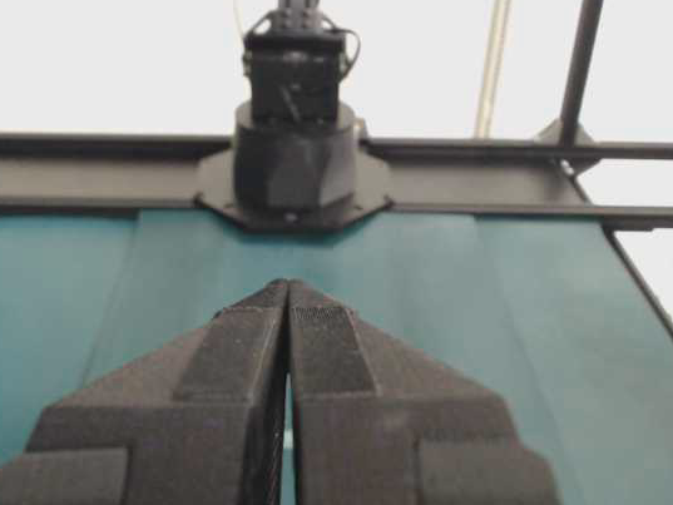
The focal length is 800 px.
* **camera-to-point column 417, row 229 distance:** 0.70m.
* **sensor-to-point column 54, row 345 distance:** 0.54m.
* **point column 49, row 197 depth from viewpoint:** 0.71m.
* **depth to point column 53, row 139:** 0.81m.
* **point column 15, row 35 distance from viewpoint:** 0.96m.
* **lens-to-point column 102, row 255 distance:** 0.65m.
